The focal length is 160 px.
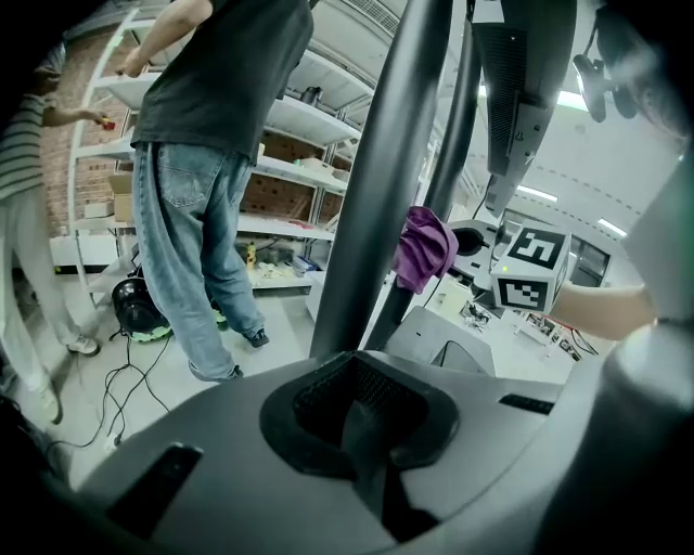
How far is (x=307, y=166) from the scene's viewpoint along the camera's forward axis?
1172 millimetres

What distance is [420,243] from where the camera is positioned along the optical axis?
0.214 metres

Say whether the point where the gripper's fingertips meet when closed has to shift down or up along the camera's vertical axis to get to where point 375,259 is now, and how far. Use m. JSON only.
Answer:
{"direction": "up", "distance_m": 0.063}

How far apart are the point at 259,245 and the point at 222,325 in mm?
949

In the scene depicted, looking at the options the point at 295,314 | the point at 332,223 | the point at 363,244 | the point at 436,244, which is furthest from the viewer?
the point at 332,223

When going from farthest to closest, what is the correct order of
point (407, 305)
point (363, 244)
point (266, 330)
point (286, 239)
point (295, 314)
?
point (286, 239)
point (295, 314)
point (266, 330)
point (407, 305)
point (363, 244)

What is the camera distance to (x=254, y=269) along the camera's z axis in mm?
1240

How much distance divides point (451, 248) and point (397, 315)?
183 millimetres

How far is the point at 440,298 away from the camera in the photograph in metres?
2.214

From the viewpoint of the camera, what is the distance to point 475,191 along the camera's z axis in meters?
3.508

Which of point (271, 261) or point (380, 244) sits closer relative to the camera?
point (380, 244)

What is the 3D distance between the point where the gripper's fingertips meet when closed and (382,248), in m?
0.072

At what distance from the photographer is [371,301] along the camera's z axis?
0.131m

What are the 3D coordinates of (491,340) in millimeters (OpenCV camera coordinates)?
(1686, 808, 1487)

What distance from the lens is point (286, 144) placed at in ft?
4.205

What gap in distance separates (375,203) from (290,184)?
1.750 metres

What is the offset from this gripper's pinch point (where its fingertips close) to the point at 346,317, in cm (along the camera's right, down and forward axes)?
(-1.0, -1.8, 2.0)

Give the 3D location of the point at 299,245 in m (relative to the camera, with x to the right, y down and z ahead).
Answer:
(-0.563, -0.314, 1.813)

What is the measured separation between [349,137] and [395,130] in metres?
1.412

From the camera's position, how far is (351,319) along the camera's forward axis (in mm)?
130

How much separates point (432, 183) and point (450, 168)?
4.2 cm

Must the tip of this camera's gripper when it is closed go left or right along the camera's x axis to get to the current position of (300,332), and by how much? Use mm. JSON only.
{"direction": "left", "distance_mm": 330}

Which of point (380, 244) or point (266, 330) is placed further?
point (266, 330)

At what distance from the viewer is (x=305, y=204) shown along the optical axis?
168.3cm

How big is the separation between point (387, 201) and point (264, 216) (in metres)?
1.557

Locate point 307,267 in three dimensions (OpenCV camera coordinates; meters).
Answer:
(-0.380, -0.052, 1.463)

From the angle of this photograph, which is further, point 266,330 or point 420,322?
point 266,330
